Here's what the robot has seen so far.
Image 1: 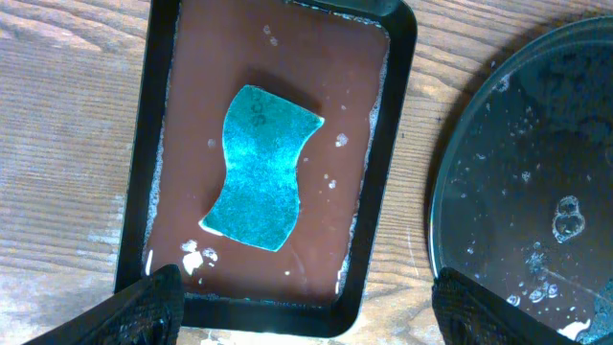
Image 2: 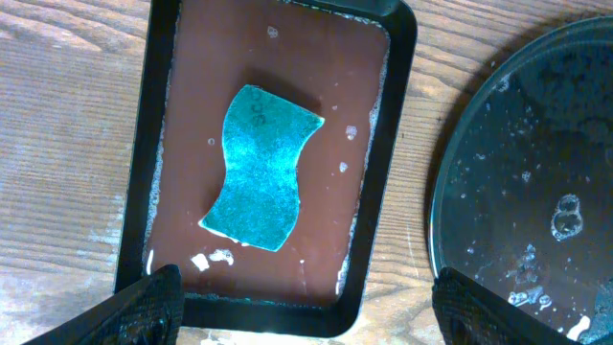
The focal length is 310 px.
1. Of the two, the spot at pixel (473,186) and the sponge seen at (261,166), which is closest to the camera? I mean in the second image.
sponge seen at (261,166)
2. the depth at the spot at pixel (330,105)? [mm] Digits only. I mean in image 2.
265
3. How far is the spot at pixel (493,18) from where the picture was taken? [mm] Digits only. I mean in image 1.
282
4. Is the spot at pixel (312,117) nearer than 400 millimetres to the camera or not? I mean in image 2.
yes
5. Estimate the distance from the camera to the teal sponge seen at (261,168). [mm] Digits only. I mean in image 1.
239
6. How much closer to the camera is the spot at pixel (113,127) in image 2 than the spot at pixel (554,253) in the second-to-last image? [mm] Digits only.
70
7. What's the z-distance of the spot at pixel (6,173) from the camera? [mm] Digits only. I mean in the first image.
238
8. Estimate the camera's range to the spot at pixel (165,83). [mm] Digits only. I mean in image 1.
241
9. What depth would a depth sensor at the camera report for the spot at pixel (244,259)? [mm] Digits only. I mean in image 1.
270
